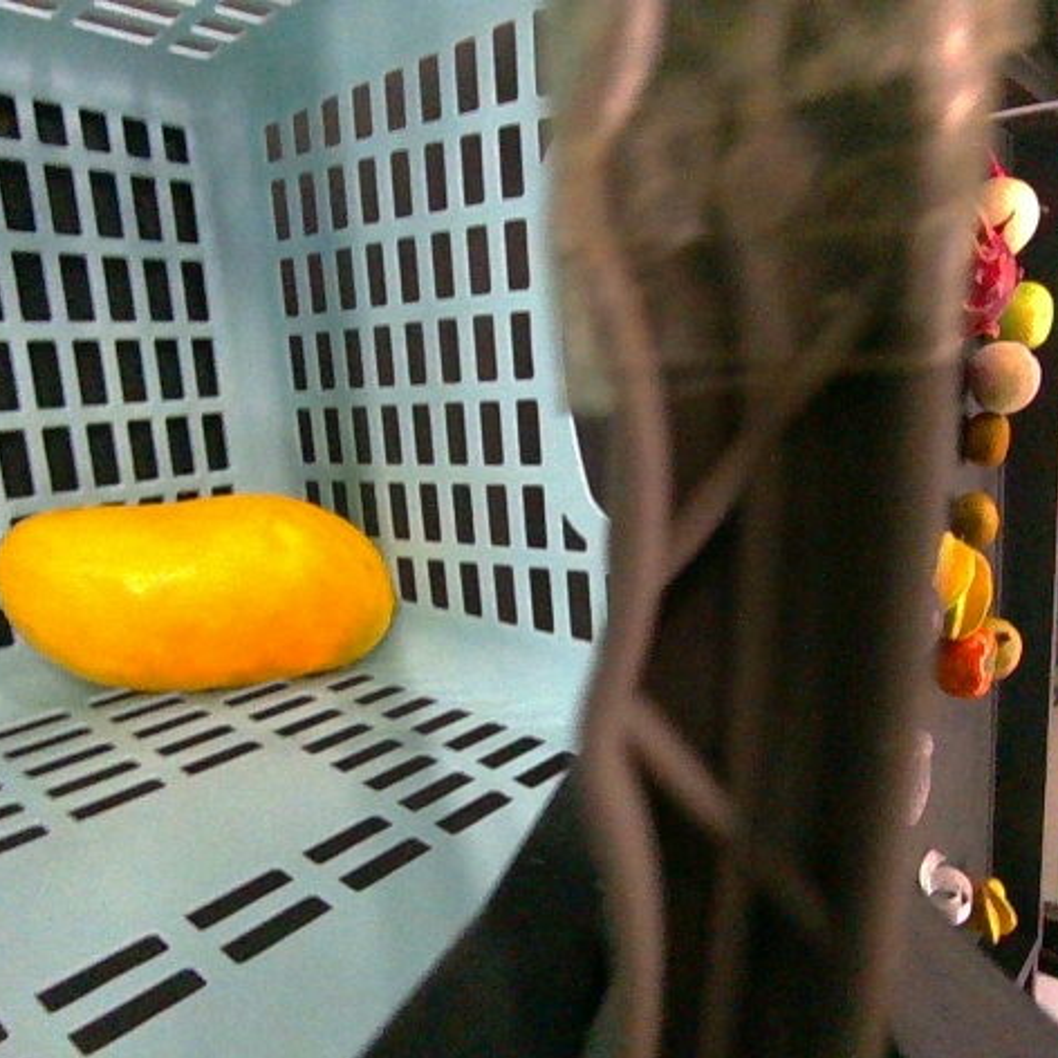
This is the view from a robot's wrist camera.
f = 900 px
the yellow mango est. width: 6.1 centimetres
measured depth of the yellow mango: 27.6 centimetres
